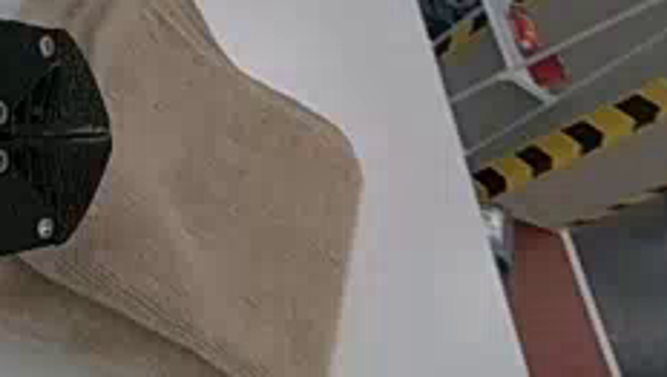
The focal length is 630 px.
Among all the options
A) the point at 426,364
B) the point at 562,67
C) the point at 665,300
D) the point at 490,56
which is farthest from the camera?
the point at 665,300

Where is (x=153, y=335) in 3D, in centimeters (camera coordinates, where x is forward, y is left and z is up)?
(27.6, 7.8, -6.3)

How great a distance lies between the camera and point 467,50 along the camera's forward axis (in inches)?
98.05

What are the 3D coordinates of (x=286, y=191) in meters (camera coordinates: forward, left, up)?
(0.360, 0.027, -0.001)

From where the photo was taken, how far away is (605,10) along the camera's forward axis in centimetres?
213.1

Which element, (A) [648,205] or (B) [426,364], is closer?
(B) [426,364]

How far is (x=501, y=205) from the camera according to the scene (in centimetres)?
248.2

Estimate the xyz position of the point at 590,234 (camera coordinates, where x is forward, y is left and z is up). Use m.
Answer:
(3.381, -1.365, -0.239)

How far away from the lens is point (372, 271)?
0.42 m

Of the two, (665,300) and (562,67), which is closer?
(562,67)

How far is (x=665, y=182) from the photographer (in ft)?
8.36

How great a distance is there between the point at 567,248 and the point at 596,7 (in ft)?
4.30

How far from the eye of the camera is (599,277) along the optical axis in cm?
321.1

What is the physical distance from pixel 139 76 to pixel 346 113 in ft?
0.66

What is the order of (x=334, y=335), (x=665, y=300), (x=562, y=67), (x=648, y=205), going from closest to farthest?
(x=334, y=335)
(x=562, y=67)
(x=665, y=300)
(x=648, y=205)

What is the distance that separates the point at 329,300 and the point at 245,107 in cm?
11.9

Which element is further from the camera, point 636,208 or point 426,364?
point 636,208

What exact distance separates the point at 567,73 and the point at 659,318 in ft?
6.89

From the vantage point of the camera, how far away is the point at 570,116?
2137 mm

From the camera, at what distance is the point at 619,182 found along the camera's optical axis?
8.082 feet

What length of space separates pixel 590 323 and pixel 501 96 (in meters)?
1.25

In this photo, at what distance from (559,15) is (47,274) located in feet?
7.57

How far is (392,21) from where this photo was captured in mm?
599
